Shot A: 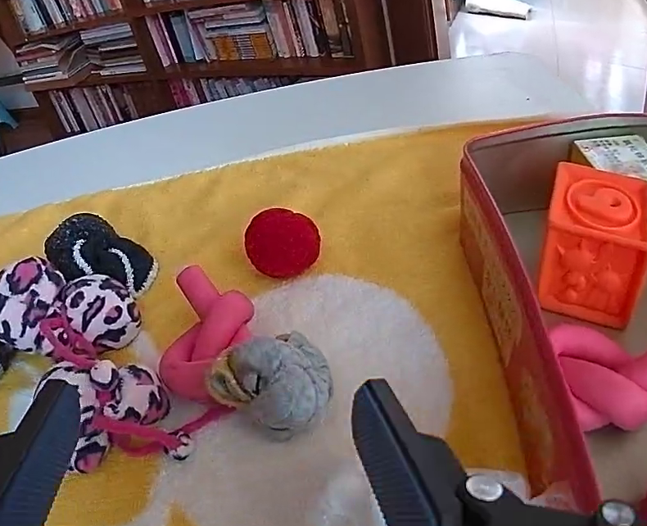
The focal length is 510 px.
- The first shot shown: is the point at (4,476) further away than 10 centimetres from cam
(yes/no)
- no
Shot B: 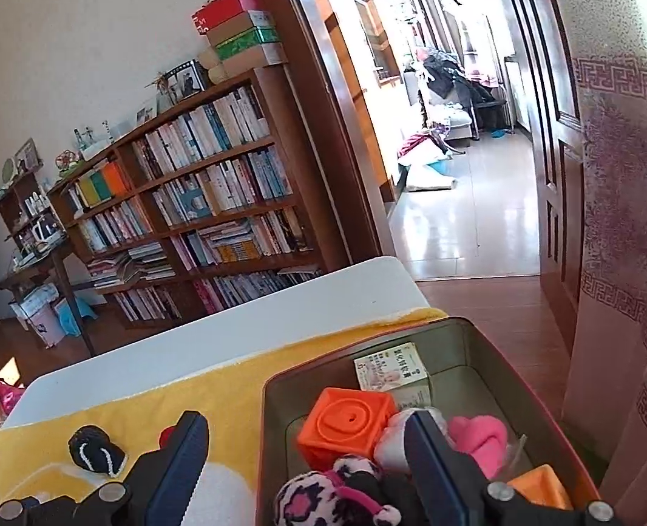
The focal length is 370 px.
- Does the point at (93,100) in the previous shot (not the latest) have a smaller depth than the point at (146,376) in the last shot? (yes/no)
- no
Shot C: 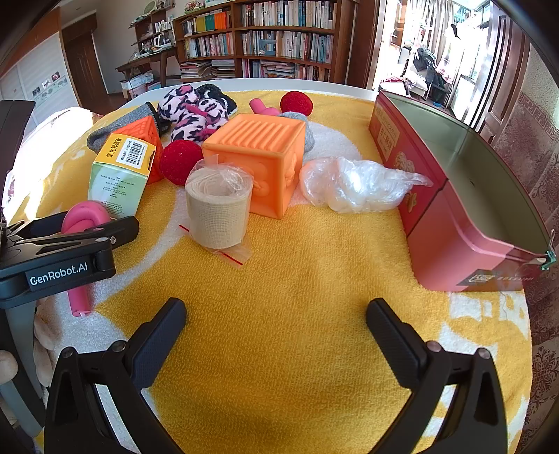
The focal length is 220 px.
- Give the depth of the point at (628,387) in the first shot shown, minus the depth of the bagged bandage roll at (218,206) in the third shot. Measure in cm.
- 6.5 centimetres
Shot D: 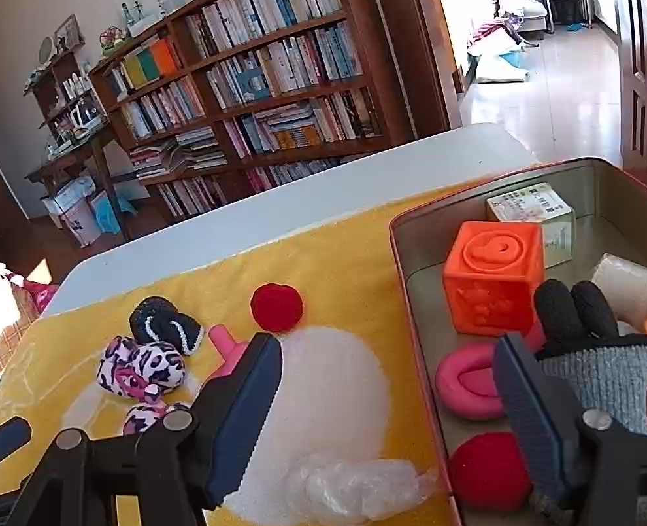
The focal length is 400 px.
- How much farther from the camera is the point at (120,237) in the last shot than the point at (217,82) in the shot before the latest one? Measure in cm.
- 221.0 centimetres
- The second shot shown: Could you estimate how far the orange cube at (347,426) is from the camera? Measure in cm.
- 22.6 centimetres
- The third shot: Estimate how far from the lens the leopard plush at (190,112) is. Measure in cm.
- 19.6 centimetres
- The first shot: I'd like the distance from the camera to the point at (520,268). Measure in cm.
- 18.4 centimetres
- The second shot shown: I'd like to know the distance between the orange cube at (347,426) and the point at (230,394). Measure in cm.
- 19.1 centimetres
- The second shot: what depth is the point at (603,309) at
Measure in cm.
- 58.5 centimetres
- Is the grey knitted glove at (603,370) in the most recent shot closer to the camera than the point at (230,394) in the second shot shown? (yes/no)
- yes
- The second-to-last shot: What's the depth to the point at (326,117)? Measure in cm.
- 25.9 centimetres
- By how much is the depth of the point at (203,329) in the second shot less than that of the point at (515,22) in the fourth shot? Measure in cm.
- 234.2 centimetres
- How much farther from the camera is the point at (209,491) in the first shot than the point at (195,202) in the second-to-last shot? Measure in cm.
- 9.1 centimetres
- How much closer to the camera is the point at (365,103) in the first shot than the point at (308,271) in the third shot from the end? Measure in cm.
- 114.1 centimetres
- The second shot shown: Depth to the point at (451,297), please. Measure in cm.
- 159.9 centimetres
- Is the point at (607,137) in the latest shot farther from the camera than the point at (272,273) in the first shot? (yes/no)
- yes
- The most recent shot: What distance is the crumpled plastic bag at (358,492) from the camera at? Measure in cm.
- 15.7 centimetres
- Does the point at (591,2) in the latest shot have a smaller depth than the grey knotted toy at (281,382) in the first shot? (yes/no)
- no
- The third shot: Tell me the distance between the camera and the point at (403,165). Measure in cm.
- 15.0 centimetres
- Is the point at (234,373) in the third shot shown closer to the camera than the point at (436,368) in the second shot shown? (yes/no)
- yes
